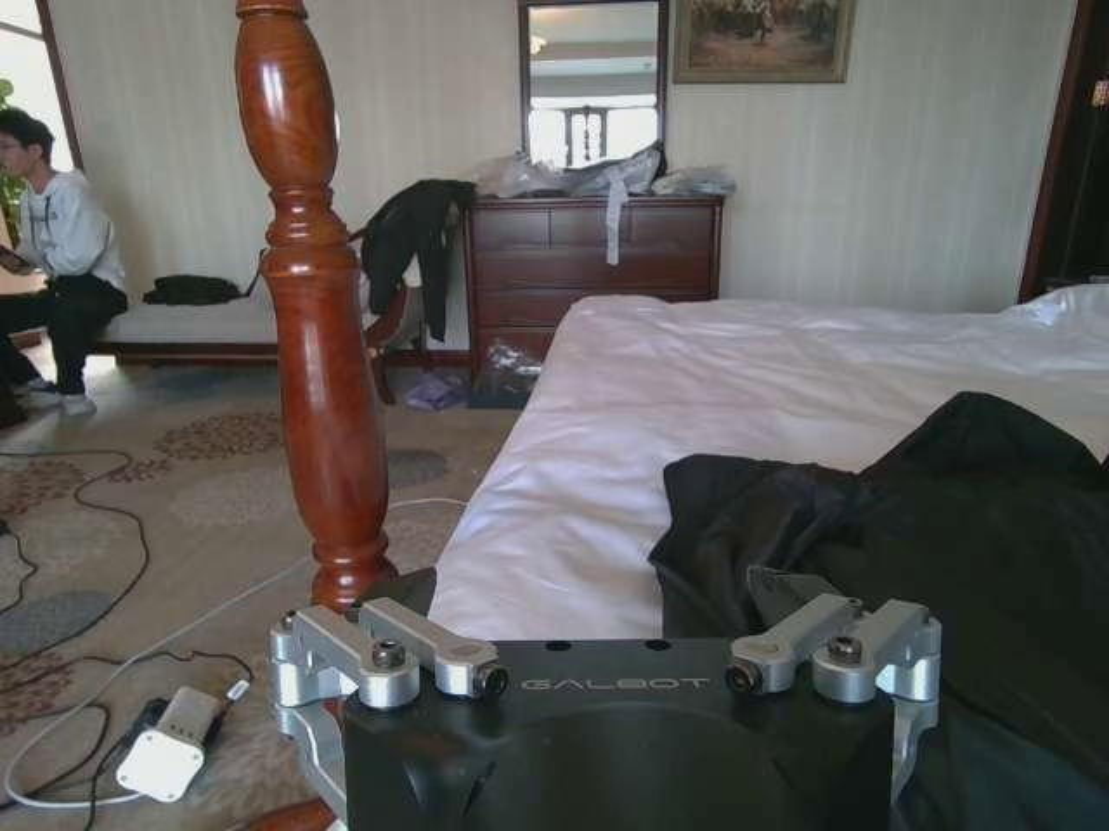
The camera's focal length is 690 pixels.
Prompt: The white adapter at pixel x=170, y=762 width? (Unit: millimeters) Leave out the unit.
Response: 97

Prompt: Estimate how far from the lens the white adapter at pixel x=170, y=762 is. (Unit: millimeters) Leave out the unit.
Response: 1034

